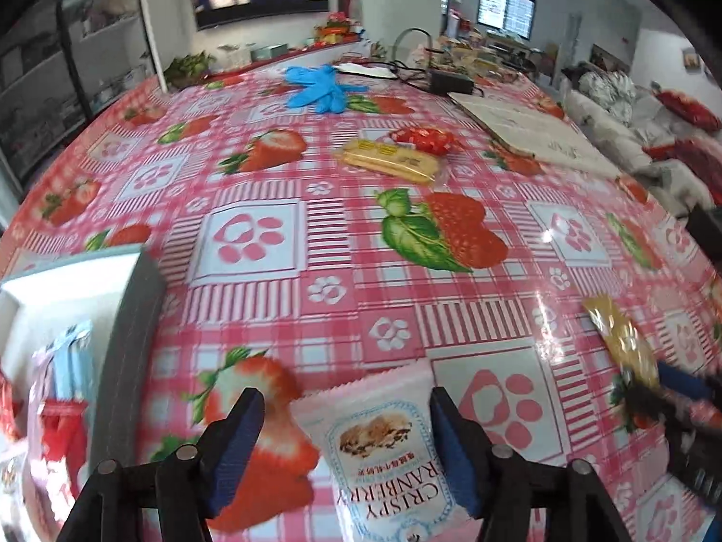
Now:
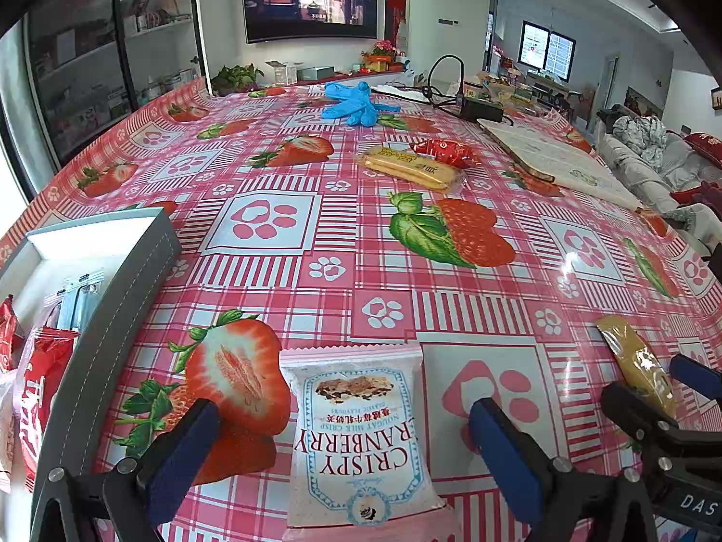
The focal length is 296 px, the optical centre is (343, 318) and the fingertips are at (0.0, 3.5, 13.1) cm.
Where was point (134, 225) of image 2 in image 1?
[115, 265]
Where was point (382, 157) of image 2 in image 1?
[362, 152]
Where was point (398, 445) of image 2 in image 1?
[428, 481]
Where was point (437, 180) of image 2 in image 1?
[422, 174]
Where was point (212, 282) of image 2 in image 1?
[209, 318]
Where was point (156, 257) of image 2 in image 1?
[147, 301]
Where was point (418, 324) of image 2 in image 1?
[426, 340]
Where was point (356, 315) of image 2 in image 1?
[365, 339]
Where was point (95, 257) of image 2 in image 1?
[75, 300]
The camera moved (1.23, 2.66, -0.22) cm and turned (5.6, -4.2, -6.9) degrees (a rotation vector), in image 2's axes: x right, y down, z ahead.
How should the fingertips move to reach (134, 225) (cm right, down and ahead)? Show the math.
Same point in image 1: (115, 265)
Lens distortion: too large to triangulate
Depth by eye ≈ 15.1 cm
Right of the camera ≈ -13.6 cm
Down from the camera ≈ -6.0 cm
From the fingertips = (right, down, depth) - fingertips = (-13.6, -6.0, 15.1) - (0.0, 3.5, 13.1) = (-13.6, -9.5, 2.0) cm
Would the fingertips close on that exact spot? no
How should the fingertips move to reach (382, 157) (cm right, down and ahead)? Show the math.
Same point in image 1: (362, 152)
Lens distortion: significant, but it mostly cancels in the depth
With the camera's turn undone = (362, 152) rotated by (-5.6, 4.2, 6.9) degrees = (400, 191)
Parallax in y = 191 - 157 = 34 px
Pixels from centre = 191 - 318 = -127 px
Depth = (focal length × move down - pixels from centre × move ahead) / parallax = (296 × 2.66 - (-127) × (-0.22)) / 34 = (787.36 - 27.94) / 34 = 759.42 / 34 = 22.3 cm
Right of the camera ≈ 3.3 cm
Down from the camera ≈ -13.6 cm
From the fingertips = (right, down, depth) - fingertips = (3.3, -13.6, 22.3) - (0.0, 3.5, 13.1) = (3.3, -17.1, 9.2) cm
Would the fingertips close on that exact spot? no
